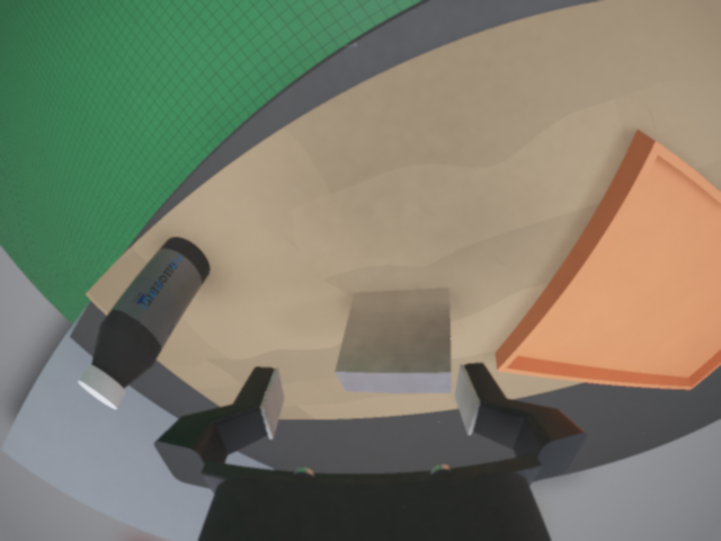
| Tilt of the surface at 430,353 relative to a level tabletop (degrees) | 90 |
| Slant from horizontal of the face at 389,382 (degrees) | 0 |
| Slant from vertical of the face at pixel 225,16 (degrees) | 90 |
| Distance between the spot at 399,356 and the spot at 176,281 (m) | 0.16 |
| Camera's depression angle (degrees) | 47 |
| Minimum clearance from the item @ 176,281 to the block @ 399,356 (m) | 0.11 |
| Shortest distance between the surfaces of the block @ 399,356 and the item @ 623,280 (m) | 0.06 |
